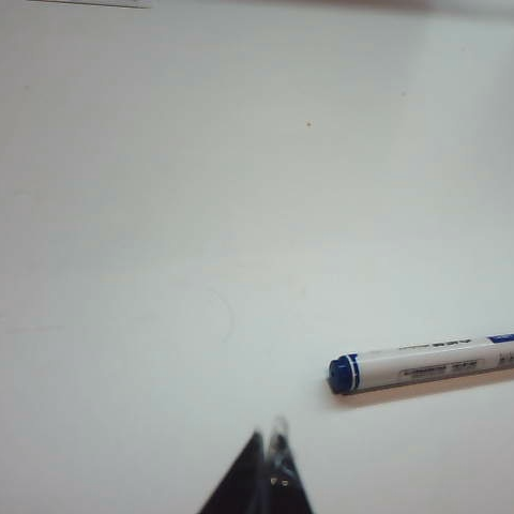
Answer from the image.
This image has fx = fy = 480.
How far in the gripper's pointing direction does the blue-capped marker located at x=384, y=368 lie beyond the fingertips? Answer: About 10 cm.
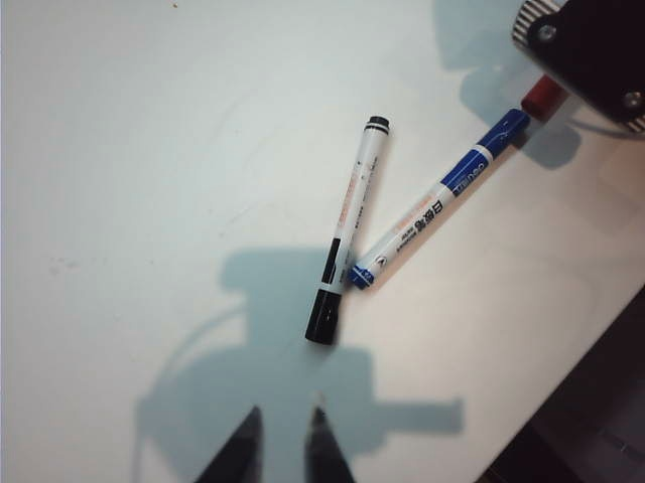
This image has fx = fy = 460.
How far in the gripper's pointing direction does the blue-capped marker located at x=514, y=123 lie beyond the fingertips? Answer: About 21 cm.
